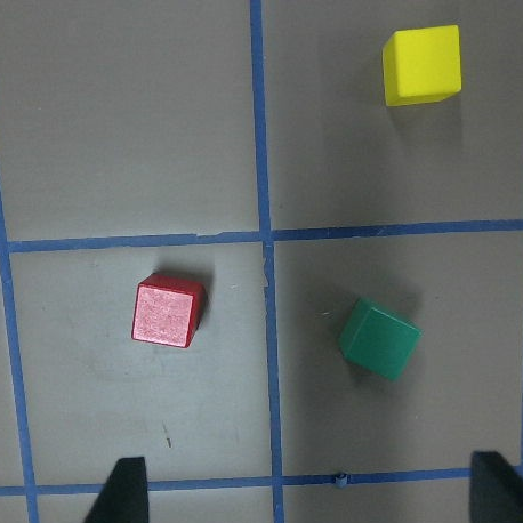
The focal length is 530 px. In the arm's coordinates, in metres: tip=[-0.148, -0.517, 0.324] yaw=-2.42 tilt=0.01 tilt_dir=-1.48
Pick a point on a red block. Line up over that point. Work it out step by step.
Red block: at (167, 311)
Spot straight below the gripper: (278, 301)
Gap right in the image ≈ -0.092 m
Gap up in the image ≈ 0.002 m
Image right, in the arm's axes = (cos(yaw), sin(yaw)) = (cos(-2.42), sin(-2.42)) = (-0.751, -0.661)
Image up, in the arm's axes = (-sin(yaw), cos(yaw)) = (0.661, -0.751)
Move = gap right × image right + gap up × image up = -0.092 × (-0.751, -0.661) + 0.002 × (0.661, -0.751) = (0.070, 0.059) m
New position = tip + move = (-0.148, -0.517) + (0.070, 0.059) = (-0.078, -0.458) m
Length of the move = √(0.070² + 0.059²) = 0.092 m
Already lined up (within 0.02 m)? 0.092 ≥ 0.02, so no
